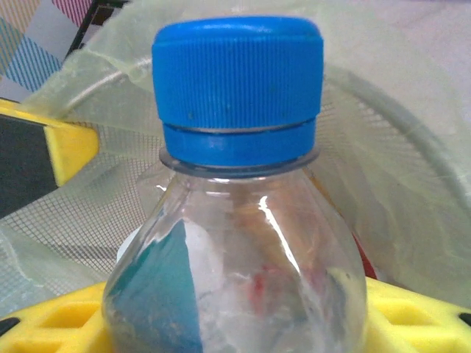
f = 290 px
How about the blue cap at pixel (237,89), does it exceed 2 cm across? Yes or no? yes
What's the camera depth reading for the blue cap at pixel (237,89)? roughly 5.5 cm
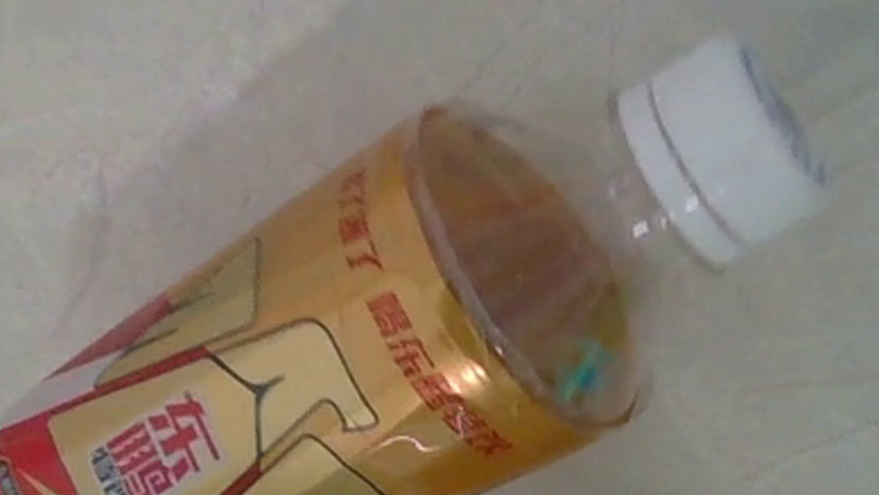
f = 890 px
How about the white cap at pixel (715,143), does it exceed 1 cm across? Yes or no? yes
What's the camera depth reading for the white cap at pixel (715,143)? roughly 12.1 cm
